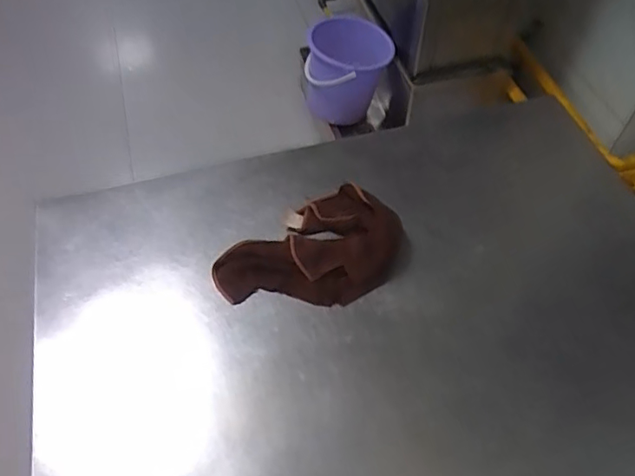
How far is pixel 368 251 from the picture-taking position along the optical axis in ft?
2.176

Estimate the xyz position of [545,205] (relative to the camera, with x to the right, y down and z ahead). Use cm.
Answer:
(32.4, -4.7, 78.7)

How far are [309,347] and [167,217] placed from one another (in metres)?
0.263

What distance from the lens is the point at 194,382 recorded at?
60.4 cm

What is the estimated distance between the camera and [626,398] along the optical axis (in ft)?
2.049

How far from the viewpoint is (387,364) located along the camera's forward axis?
623mm

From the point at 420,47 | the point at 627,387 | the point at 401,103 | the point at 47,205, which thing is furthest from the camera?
the point at 401,103

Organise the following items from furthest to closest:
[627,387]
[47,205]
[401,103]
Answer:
[401,103] > [47,205] > [627,387]

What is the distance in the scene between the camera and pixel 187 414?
1.921 ft

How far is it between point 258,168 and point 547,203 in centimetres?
41.5

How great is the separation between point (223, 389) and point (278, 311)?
11.1 cm

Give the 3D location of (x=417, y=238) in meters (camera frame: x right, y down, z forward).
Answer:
(0.139, 0.000, 0.764)

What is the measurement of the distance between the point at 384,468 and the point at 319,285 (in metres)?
0.222

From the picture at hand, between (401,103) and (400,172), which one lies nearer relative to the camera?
(400,172)

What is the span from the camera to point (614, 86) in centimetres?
164.8

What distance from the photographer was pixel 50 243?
0.697 metres

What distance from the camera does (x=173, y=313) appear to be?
2.124 feet

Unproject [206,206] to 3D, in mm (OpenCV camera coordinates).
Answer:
(-152, -43, 754)

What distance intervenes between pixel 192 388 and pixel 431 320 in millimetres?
287

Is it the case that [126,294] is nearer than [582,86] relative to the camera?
Yes

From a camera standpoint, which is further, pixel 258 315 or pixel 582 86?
pixel 582 86

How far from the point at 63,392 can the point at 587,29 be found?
5.968 feet

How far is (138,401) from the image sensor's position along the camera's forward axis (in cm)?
59.3
